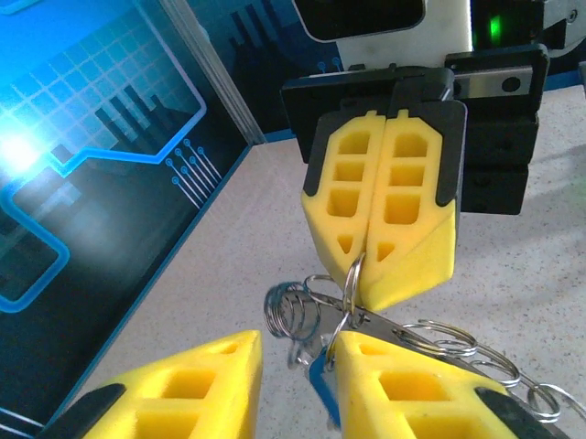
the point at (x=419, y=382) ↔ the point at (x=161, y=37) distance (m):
0.90
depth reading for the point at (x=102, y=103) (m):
0.68
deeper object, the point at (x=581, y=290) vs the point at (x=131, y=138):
point at (x=131, y=138)
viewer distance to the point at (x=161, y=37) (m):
0.79
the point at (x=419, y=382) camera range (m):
0.07
